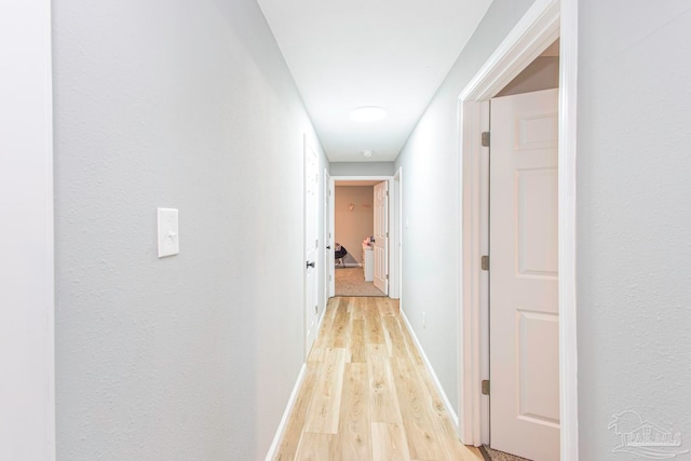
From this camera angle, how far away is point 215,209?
1.06 metres

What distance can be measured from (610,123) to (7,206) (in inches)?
47.0

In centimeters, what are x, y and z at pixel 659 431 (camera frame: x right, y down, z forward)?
(67, 43, 67)

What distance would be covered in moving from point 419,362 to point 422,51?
8.26 feet

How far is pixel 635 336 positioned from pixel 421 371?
2216 mm

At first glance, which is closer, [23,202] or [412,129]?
[23,202]

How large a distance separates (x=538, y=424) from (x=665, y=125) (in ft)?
5.45

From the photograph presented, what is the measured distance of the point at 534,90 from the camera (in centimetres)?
194

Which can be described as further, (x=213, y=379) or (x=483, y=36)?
(x=483, y=36)

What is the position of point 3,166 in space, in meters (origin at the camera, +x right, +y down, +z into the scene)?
(-0.46, -0.09, 0.42)

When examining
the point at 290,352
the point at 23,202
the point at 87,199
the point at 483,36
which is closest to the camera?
the point at 23,202

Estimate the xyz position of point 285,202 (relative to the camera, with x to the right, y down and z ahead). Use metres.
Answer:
(-0.40, -0.19, 2.10)

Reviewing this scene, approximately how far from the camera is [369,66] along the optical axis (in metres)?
2.06

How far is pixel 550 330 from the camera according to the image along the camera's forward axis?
1.64 metres

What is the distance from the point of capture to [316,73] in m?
2.18

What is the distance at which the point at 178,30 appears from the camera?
2.74ft

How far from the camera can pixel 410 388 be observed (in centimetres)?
244

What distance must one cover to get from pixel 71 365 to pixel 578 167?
1.26 m

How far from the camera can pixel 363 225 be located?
9008 mm

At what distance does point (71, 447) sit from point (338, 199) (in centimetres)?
850

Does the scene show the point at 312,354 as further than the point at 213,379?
Yes

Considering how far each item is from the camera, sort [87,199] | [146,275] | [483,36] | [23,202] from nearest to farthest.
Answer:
1. [23,202]
2. [87,199]
3. [146,275]
4. [483,36]

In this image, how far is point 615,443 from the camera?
2.57 ft
